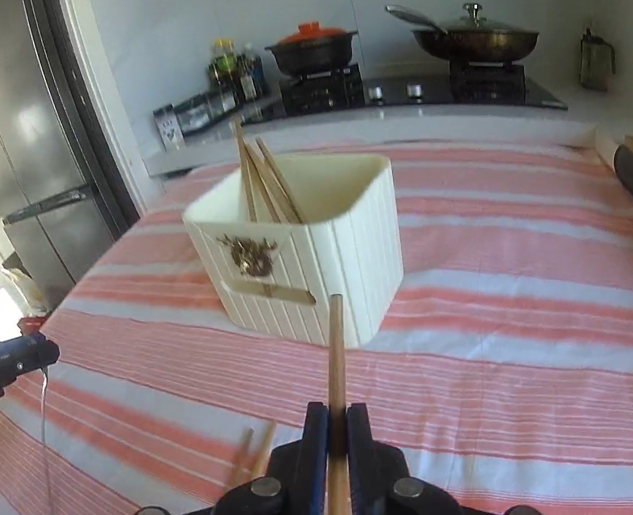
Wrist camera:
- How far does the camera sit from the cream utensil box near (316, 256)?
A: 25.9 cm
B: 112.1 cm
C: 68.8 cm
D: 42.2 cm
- A
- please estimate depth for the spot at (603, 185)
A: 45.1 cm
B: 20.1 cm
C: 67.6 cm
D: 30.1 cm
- A
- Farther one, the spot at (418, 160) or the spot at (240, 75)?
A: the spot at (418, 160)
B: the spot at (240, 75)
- B
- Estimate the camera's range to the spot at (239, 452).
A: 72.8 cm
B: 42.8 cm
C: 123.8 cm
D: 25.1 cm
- D
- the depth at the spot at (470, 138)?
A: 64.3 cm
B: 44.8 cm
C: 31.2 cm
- A
